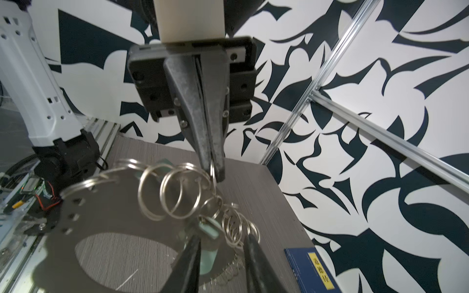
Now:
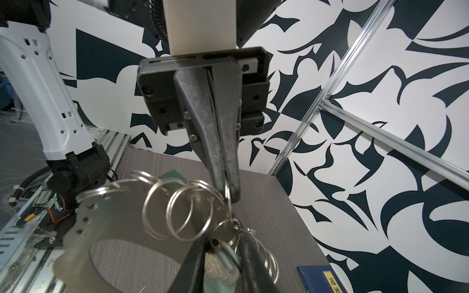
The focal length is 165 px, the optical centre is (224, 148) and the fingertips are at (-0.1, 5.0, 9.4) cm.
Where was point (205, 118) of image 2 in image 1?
[193, 104]
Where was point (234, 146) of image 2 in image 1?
[220, 130]
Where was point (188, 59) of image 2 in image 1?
[178, 47]
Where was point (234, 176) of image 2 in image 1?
[219, 157]
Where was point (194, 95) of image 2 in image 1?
[183, 81]
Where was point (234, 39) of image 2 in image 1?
[222, 28]
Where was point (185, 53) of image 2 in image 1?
[174, 40]
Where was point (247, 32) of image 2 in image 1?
[239, 20]
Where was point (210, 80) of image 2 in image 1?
[198, 68]
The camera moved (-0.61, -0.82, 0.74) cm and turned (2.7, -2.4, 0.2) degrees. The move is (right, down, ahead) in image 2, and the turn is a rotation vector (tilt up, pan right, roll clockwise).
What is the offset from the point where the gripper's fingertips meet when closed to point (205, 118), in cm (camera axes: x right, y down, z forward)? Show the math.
Match in image 1: (193, 104)
Lens distortion: small, but non-square pixels can throw off triangulation
Depth ~ 9.6 cm
Right of the camera = (x - centre x) * depth / focal length = (205 - 224) * 9.6 / 165 = -1.1 cm
Down from the camera = (y - centre y) * depth / focal length = (118 - 148) * 9.6 / 165 = -1.7 cm
Offset = (right, down, depth) - fingertips = (-1.1, -1.7, 9.6) - (-0.1, 5.0, 9.4) = (-1.0, -6.7, 0.2) cm
Would the fingertips close on that exact spot? no
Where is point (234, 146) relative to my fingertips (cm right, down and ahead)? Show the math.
Match in image 1: (220, 130)
Lens distortion: small, but non-square pixels can throw off triangulation
Depth ~ 9.1 cm
Right of the camera = (x - centre x) * depth / focal length = (234 - 224) * 9.1 / 165 = 0.6 cm
Down from the camera = (y - centre y) * depth / focal length = (146 - 148) * 9.1 / 165 = -0.1 cm
Offset = (right, down, depth) - fingertips = (0.6, -0.1, 9.1) - (-0.1, 5.0, 9.4) = (0.7, -5.1, -0.3) cm
Would the fingertips close on that exact spot? no
